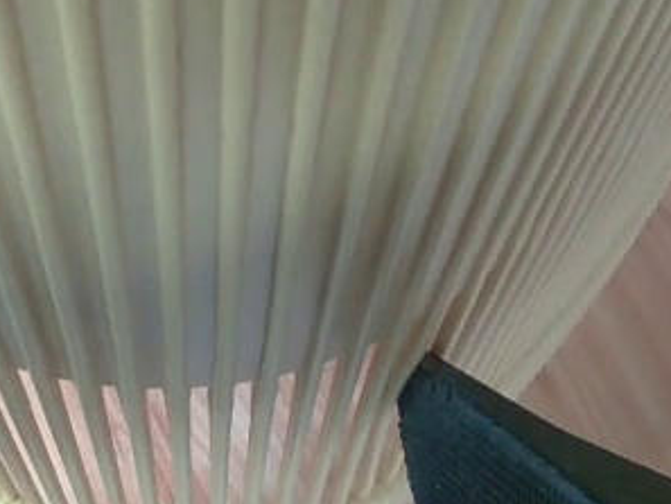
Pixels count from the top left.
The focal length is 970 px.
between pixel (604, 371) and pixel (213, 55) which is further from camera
pixel (604, 371)

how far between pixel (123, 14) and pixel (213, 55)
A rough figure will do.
about 1 cm

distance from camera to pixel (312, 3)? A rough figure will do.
about 8 cm

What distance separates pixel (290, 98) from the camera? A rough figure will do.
about 9 cm

